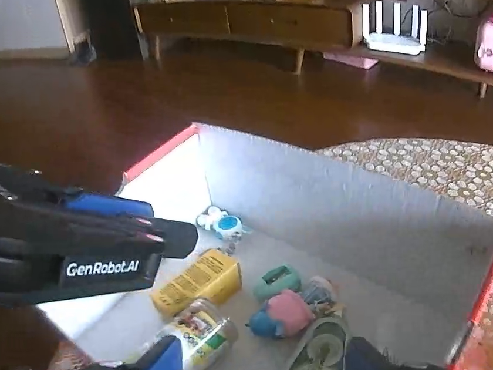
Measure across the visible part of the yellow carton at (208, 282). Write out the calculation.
Physical size ≈ 7.4 cm
Edges: (165, 316), (236, 260)
Apparent size = √((236 − 165)² + (316 − 260)²) = 90 px
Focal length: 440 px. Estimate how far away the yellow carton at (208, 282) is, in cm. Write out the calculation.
Distance = focal length × physical size / apparent size = 440 × 7.4 / 90 = 36.2 cm
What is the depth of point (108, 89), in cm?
202.3
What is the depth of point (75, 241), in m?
0.121
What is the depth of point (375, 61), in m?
1.846
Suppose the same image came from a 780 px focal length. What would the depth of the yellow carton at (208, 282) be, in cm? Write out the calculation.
Distance = focal length × physical size / apparent size = 780 × 7.4 / 90 = 64.1 cm
